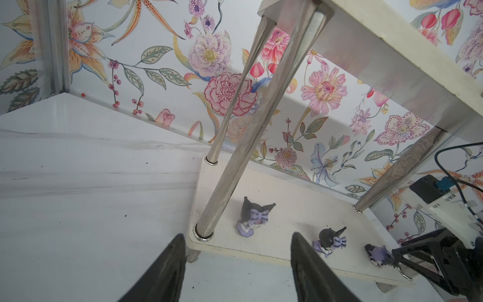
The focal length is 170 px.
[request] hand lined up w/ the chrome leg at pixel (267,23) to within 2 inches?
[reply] Nope.
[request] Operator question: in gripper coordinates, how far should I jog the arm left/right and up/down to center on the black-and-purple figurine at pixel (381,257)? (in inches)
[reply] Move 11.1 inches to the right and 9.6 inches down.
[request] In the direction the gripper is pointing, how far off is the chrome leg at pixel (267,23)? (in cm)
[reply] 23.3 centimeters from the fingertips.
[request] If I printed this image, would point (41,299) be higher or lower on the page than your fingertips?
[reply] Point (41,299) is lower in the image.
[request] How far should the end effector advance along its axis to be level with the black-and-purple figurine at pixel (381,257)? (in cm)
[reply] 14.1 centimeters along the approach axis.
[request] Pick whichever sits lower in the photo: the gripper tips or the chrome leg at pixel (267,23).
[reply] In the photo, the gripper tips appear lower than the chrome leg at pixel (267,23).
